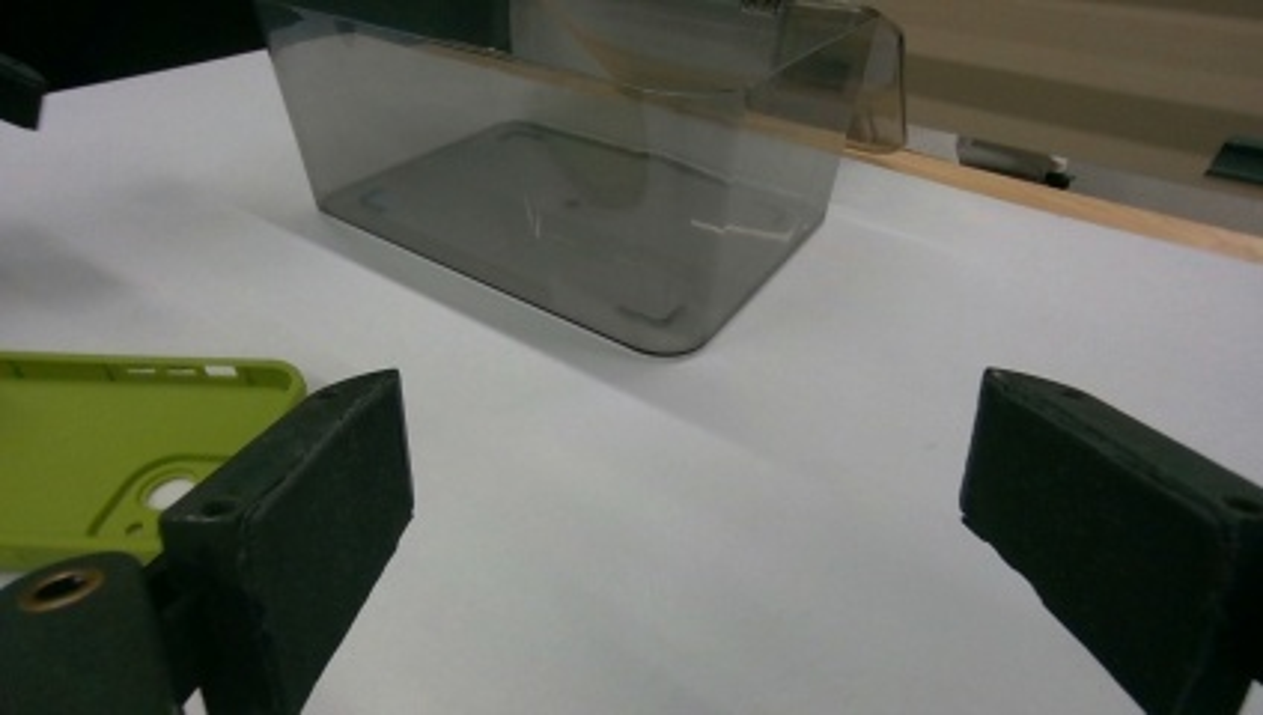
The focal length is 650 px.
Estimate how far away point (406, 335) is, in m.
0.251
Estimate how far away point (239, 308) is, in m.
0.261
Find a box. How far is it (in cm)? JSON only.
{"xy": [558, 141], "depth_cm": 21.4}
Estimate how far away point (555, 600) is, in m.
0.167
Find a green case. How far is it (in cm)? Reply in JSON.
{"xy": [120, 424], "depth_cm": 20.6}
